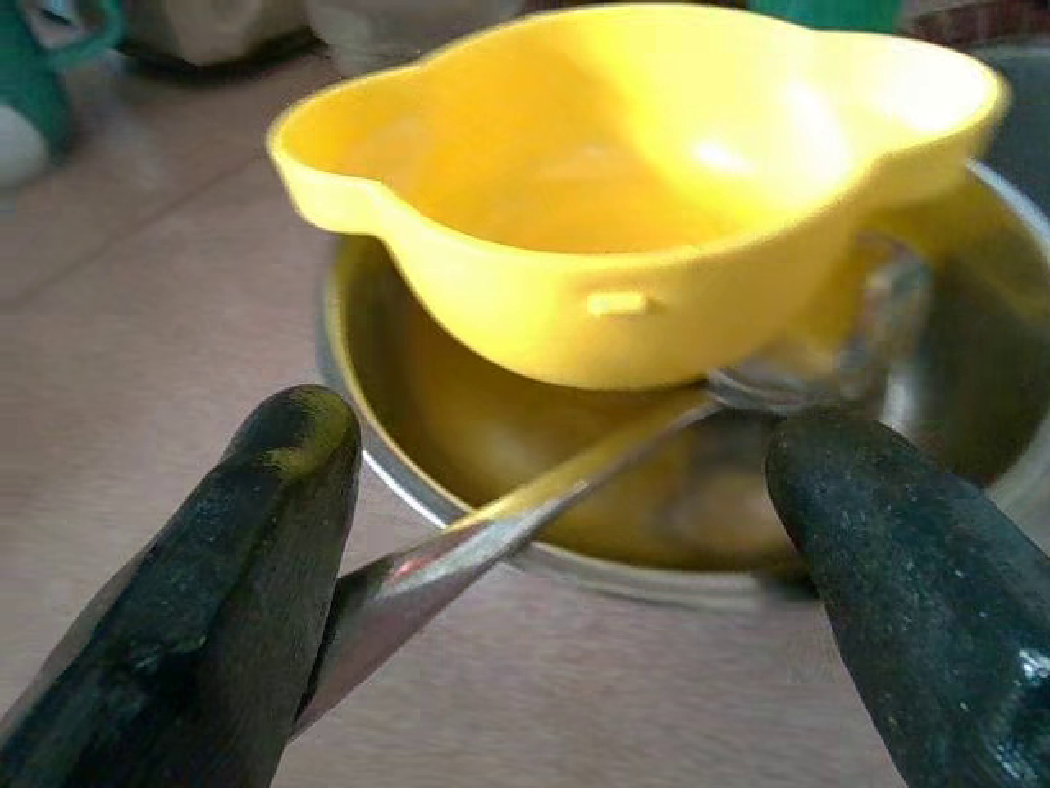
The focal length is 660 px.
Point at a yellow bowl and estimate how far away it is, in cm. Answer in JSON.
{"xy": [515, 201], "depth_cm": 18.2}
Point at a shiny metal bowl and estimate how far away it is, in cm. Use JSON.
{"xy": [683, 529], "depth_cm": 13.5}
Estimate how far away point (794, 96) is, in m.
0.16
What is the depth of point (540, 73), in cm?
17.8
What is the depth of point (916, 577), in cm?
6.5
